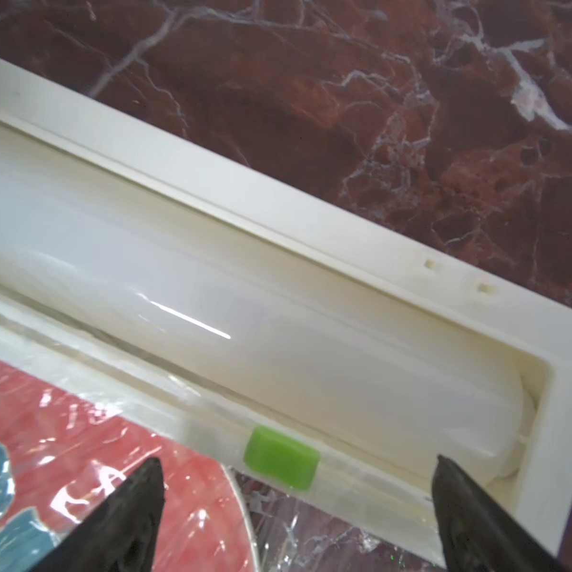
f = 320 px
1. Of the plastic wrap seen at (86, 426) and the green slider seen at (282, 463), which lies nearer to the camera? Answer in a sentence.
The green slider is closer.
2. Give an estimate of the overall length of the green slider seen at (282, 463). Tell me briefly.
Approximately 0.9 in.
